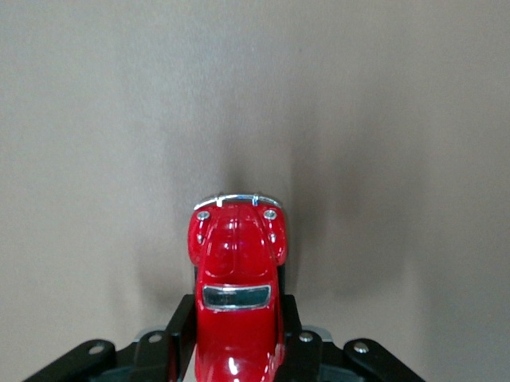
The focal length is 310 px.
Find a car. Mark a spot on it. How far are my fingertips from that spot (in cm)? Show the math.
Where the fingertips would meet: pixel (238, 311), depth: about 16.4 cm
Car: pixel (236, 232), depth: about 12.9 cm
Ahead = object depth - fingertip depth = 12.9 - 16.4 = -3.5 cm
Right of the fingertips: about 0.1 cm
Down from the fingertips: about -4.6 cm
Distance = sqrt(ahead^2 + right^2 + down^2) = sqrt((-3.5)^2 + 0.1^2 + (-4.6)^2) = 5.8 cm
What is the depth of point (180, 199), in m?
0.153
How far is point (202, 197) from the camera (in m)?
0.153
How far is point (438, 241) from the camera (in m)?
0.159
